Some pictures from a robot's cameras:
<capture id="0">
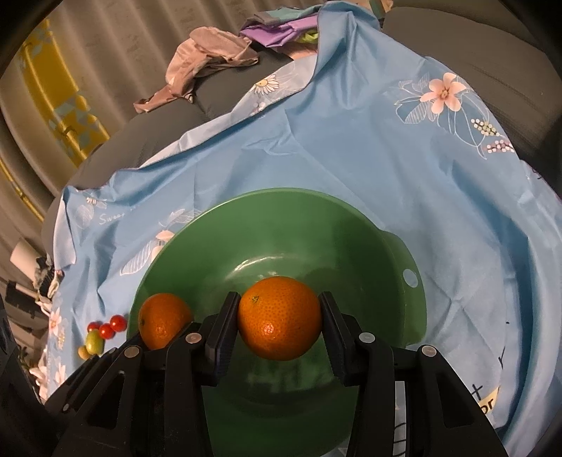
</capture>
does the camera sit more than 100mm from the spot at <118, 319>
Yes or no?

Yes

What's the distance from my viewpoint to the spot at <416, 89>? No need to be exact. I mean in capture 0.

312mm

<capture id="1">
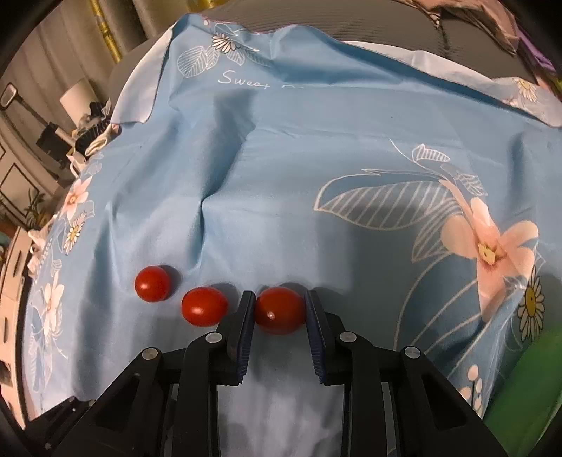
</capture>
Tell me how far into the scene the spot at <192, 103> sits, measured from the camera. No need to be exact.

220mm

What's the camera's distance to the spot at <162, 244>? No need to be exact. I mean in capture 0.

281mm

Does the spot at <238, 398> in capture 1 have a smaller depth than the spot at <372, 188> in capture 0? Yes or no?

Yes

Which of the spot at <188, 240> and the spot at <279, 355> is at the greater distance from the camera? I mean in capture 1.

The spot at <188, 240>

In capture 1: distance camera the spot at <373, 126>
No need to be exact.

194mm

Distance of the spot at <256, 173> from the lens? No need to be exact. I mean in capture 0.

345mm

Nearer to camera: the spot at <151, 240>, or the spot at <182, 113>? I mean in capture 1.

The spot at <151, 240>

